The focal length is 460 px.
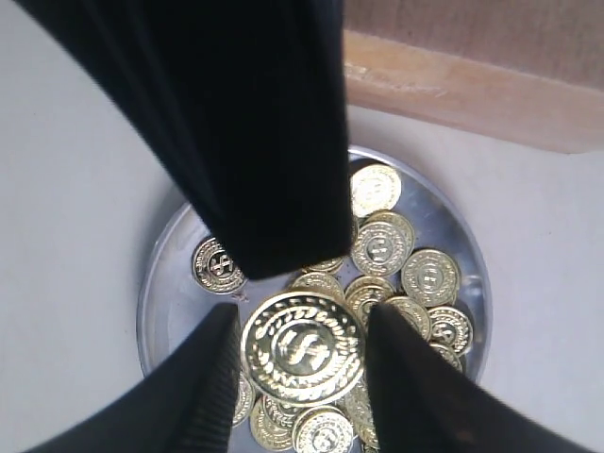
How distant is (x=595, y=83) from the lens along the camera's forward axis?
0.591ft

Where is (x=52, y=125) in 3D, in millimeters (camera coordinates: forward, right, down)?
(259, -137, -46)

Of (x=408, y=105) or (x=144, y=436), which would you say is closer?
(x=144, y=436)

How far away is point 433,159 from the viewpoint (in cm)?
28.3

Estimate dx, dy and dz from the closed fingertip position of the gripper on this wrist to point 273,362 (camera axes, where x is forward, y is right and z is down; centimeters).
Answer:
(0.1, -0.9, 0.6)

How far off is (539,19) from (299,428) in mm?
233

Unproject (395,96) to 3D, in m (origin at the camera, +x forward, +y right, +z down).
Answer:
(0.238, 0.049, -0.057)

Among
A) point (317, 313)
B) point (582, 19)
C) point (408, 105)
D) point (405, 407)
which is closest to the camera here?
point (405, 407)

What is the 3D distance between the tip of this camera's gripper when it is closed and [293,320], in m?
0.007

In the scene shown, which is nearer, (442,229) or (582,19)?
(582,19)

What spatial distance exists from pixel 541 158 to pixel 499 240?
0.188 ft

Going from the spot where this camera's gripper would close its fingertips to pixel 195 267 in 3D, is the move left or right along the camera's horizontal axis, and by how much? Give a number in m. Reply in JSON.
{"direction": "left", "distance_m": 0.061}

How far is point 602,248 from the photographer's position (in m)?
0.295

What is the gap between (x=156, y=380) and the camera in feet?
0.266

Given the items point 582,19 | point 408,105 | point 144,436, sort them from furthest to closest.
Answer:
point 408,105 > point 582,19 > point 144,436

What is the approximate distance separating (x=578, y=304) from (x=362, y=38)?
0.229 metres

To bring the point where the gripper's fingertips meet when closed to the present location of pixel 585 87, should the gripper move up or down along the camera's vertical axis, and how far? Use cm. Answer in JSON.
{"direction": "up", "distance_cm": 8.0}

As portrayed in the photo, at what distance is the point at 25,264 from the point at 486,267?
0.259m

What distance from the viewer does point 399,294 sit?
0.276 m

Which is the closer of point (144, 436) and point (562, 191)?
point (144, 436)

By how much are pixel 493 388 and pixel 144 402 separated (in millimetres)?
270

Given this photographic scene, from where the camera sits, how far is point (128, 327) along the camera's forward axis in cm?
26.5

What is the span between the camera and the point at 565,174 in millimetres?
292

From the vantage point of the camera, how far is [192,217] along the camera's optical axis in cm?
26.0

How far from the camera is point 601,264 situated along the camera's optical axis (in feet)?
0.969

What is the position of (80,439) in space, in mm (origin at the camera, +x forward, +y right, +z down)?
(63, -29, 31)
